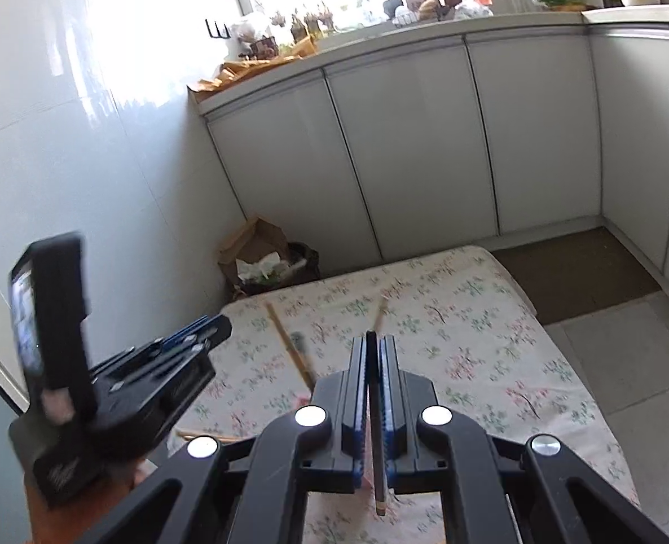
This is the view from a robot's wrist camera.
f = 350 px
Query: How far from the camera would you say pixel (496, 238) is, in m?
Result: 1.058 m
Query: Where along the depth axis is pixel (346, 200), counting from the camera, in m?
Result: 1.041 m
Query: Distance of pixel (541, 399) relative to pixel (202, 36), in m?
Result: 1.371 m
Query: What's the depth to pixel (591, 49), in m?
Result: 0.643 m
Query: Depth reading at pixel (312, 171), in m?
Result: 1.005 m
Query: closer one? pixel (541, 399) / pixel (202, 36)
Result: pixel (541, 399)
Query: distance camera pixel (481, 387)
Answer in m.
Result: 0.400 m
